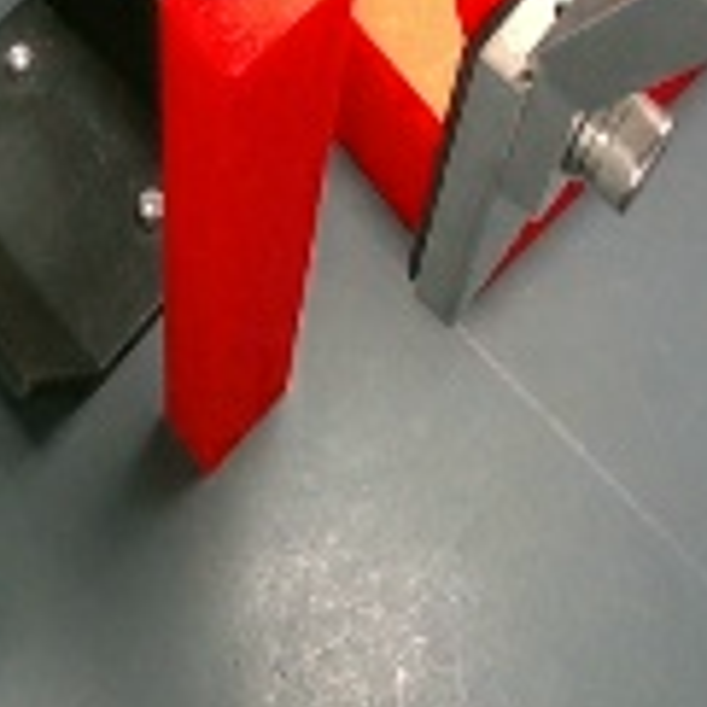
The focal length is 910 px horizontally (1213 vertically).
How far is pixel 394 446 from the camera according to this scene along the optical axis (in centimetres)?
31.7

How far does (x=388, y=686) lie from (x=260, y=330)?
91 mm

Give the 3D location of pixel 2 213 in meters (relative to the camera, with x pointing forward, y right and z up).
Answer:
(0.315, -0.127, 0.037)

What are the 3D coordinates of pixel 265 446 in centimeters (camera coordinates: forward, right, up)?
(30.9, -3.0, -2.3)

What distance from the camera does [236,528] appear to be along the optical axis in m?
0.298

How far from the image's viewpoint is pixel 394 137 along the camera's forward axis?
0.328m

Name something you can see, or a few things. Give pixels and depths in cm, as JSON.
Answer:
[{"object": "dark grey floor", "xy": [517, 686], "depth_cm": 29.7}]

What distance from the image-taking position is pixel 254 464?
30.6 cm

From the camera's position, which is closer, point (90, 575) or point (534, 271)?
point (90, 575)

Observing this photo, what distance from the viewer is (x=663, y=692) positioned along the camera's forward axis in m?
0.304

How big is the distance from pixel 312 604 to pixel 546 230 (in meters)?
0.142

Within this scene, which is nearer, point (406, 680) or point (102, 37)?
point (406, 680)

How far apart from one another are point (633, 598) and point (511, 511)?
4.1cm

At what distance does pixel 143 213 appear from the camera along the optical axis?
1.045ft

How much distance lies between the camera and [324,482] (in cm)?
30.9

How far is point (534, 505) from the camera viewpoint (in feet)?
1.045

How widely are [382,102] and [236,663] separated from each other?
0.494 feet

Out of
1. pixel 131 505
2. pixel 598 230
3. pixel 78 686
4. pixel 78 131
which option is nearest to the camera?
pixel 78 686
